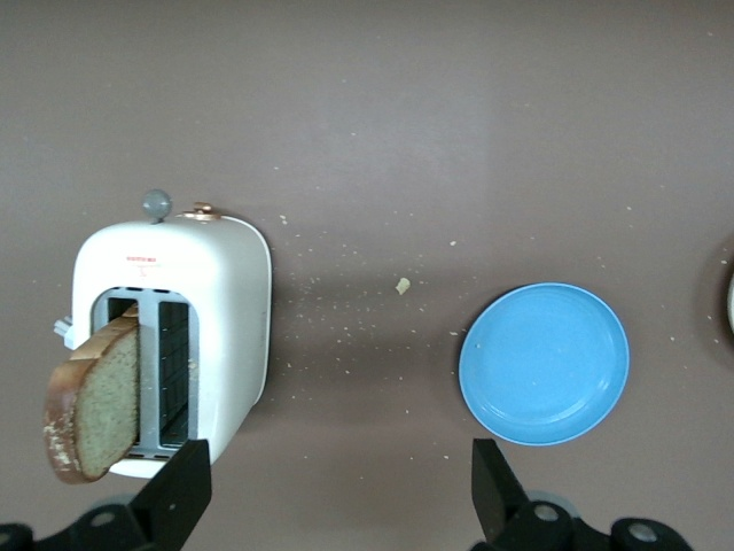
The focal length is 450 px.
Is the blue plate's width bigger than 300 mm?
No
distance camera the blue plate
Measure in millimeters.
Around 531 mm.
